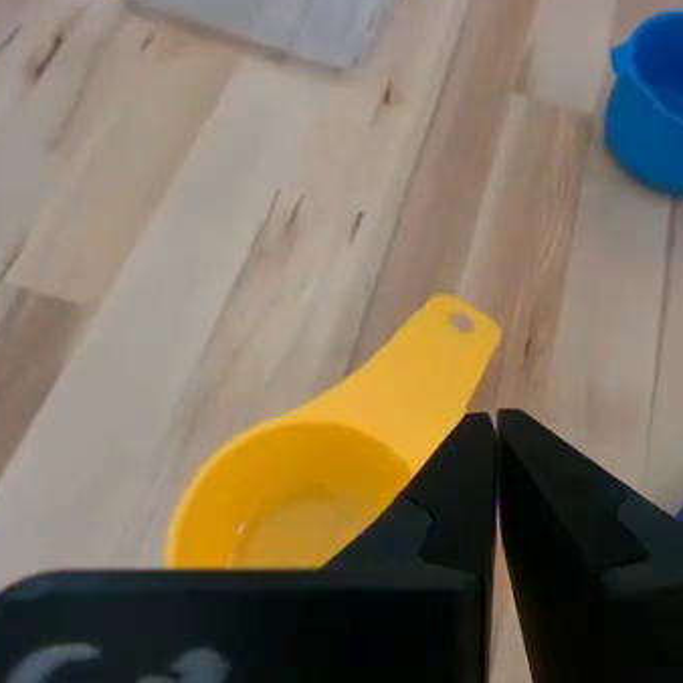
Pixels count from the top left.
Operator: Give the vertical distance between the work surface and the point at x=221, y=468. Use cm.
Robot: It's 4.4 cm up.
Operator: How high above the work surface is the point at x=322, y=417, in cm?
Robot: It's 4.6 cm up.
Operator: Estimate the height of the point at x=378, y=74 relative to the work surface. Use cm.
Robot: It's 0.0 cm up.
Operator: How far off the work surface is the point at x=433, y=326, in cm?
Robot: It's 3.6 cm up.
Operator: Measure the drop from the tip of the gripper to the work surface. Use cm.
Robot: The tips are 13.3 cm up.
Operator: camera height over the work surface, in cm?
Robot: The camera is at 23.7 cm.
